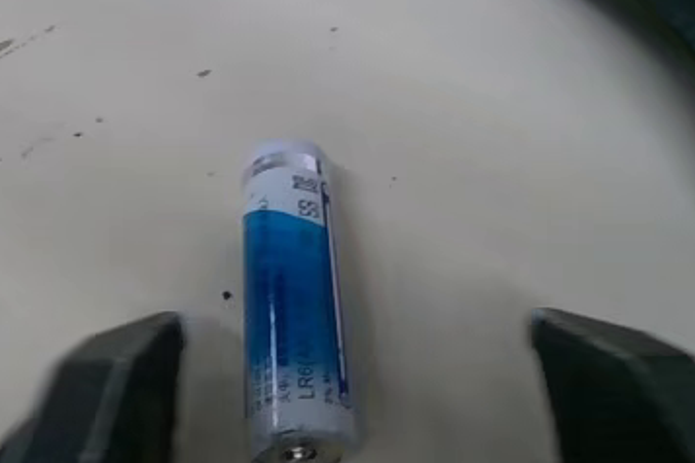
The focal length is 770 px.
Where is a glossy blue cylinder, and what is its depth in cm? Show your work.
Position in the image: (296, 329)
Endpoints: (243, 311), (340, 301)
Span in the image = sqrt((340 - 243)**2 + (311 - 301)**2) = 98 px
True span ~ 1.3 cm
Distance = focal length * true span / span in the image = 770 * 1.3 / 98 = 10.2 cm
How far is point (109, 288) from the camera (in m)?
0.117
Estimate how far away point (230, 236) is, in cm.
12.3
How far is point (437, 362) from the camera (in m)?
0.109
